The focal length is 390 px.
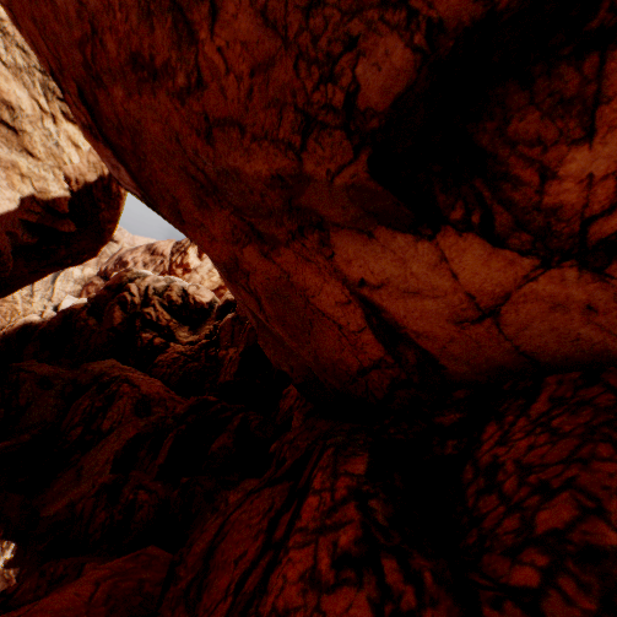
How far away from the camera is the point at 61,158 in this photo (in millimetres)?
22621

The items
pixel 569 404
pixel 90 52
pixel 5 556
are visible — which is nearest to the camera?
pixel 569 404

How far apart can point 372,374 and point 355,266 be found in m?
3.08

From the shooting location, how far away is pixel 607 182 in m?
4.53

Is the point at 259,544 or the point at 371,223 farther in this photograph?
the point at 371,223

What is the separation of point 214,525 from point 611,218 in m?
8.25

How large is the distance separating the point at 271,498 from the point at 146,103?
7.12 m

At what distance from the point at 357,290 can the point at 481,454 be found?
12.5ft

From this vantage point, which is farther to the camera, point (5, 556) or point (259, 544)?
point (5, 556)

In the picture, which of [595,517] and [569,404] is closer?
[595,517]

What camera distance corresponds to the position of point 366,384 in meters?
9.62

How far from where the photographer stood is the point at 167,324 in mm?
37641

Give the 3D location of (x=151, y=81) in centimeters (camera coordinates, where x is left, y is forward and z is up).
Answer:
(256, 651, 368)

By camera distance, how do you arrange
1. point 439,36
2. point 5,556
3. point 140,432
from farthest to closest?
point 140,432 > point 5,556 > point 439,36

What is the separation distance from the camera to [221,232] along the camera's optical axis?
28.8ft

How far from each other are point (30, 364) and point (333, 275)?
32.1 meters

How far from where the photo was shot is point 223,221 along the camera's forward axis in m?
8.42

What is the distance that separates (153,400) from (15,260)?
11081 millimetres

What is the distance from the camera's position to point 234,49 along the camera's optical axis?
5654mm

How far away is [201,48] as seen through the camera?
19.0 ft

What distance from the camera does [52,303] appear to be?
42.9 m

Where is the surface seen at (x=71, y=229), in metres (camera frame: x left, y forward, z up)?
(14.92, 24.60, 4.89)

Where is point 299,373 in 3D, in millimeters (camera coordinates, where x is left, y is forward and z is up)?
(296, 12853, -2170)
